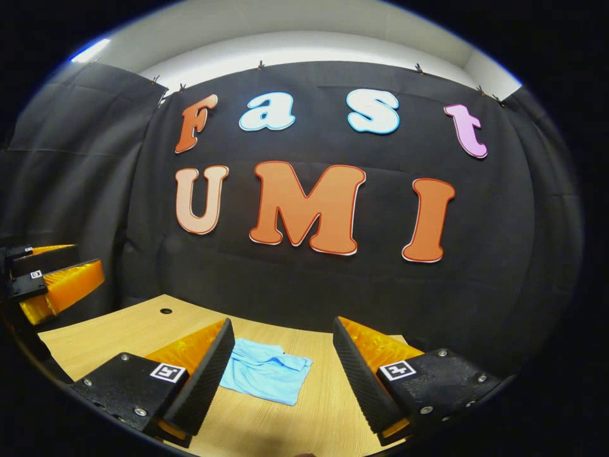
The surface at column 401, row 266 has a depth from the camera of 401 mm.
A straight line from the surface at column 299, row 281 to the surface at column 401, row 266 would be 230 mm long.
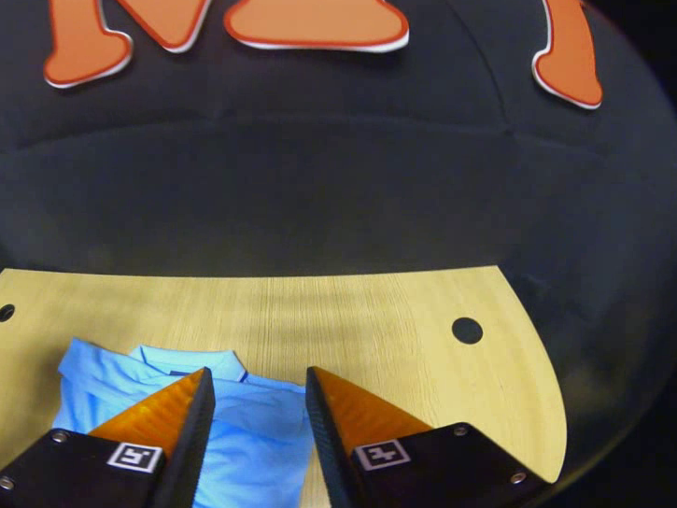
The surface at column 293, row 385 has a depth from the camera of 307 mm.
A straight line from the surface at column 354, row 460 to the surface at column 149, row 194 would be 323 mm long.
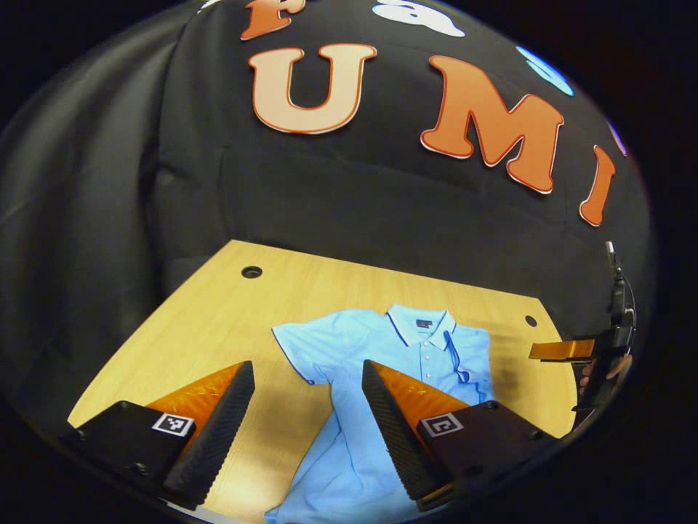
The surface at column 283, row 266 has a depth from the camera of 617 mm.
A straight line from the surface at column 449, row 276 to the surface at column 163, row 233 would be 925 mm long.
